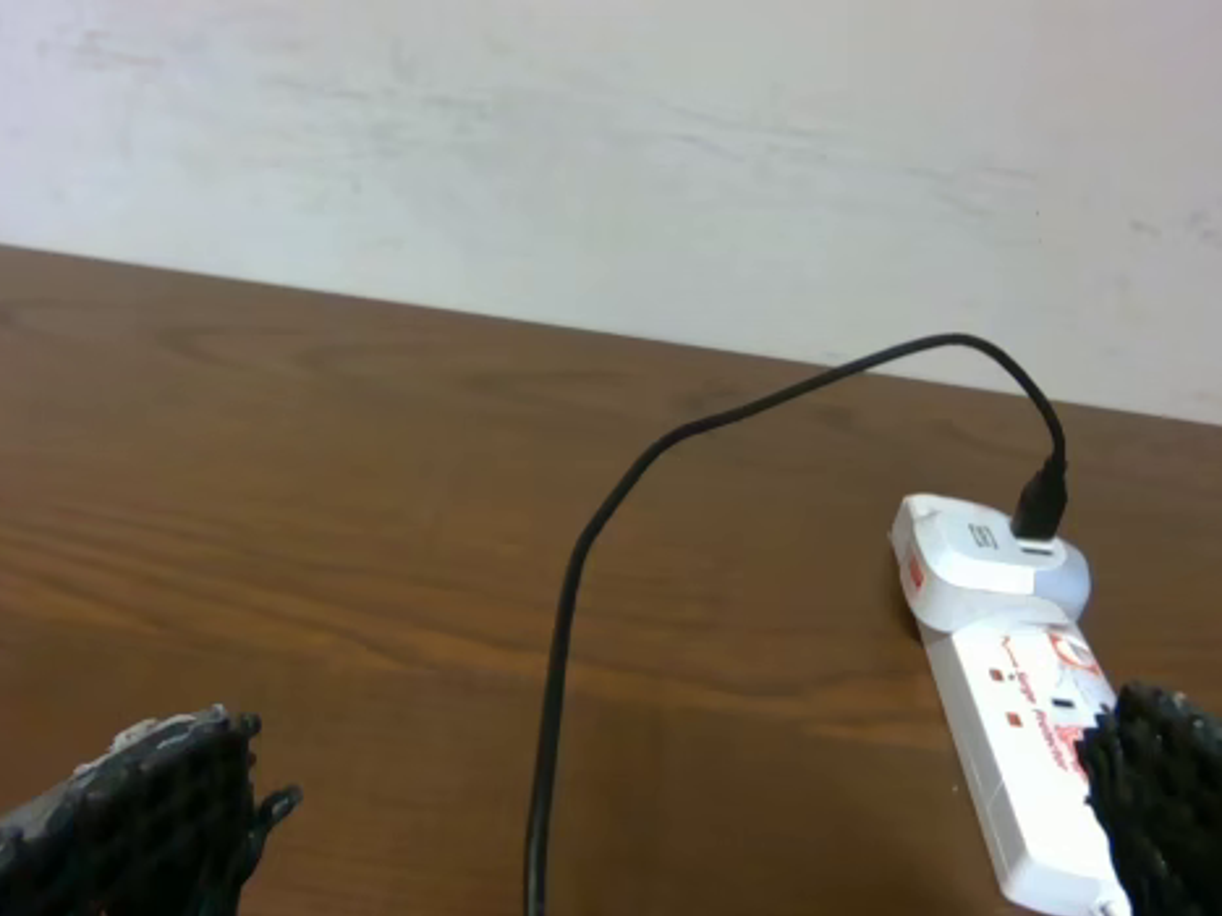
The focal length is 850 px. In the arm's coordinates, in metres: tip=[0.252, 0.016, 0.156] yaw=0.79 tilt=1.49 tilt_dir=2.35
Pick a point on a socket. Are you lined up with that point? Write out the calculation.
Socket: at (1027, 734)
Spot straight below the gripper: below the picture
Gap right in the picture ≈ 0.147 m
Gap up in the picture ≈ 0.147 m
Picture right, in the arm's axes = (cos(yaw), sin(yaw)) = (cos(0.79), sin(0.79)) = (0.704, 0.710)
Picture up, in the arm's axes = (-sin(yaw), cos(yaw)) = (-0.710, 0.704)
Move = gap right * picture right + gap up * picture up = 0.147 * (0.704, 0.710) + 0.147 * (-0.710, 0.704) = (-0.001, 0.208) m
Target = tip + move = (0.252, 0.016) + (-0.001, 0.208) = (0.251, 0.224) m
Distance to move = sqrt((-0.001)^2 + 0.208^2) = 0.208 m
Lined up (within 0.02 m)? 0.208 >= 0.02, so no
